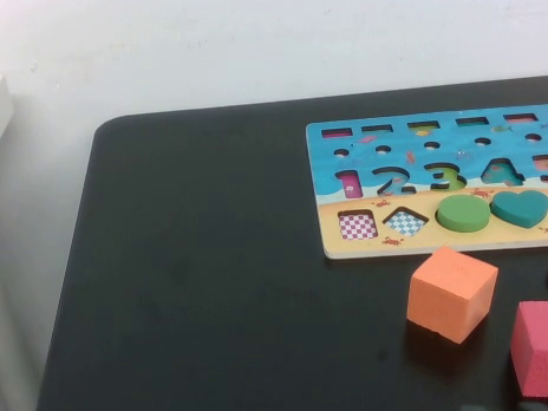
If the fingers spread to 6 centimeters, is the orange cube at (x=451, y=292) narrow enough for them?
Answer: yes
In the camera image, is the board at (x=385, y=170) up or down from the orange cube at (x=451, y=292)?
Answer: up
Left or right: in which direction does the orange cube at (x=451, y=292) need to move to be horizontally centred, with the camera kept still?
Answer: left
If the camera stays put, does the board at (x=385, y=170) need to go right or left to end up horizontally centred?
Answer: left
